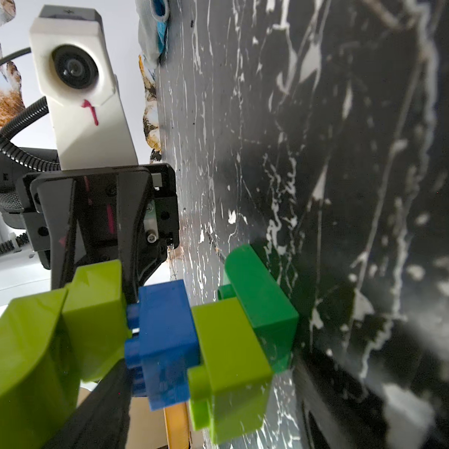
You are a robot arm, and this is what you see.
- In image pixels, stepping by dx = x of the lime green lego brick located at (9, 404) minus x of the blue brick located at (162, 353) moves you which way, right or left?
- Left.
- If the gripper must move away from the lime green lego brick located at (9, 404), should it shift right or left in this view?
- Right.
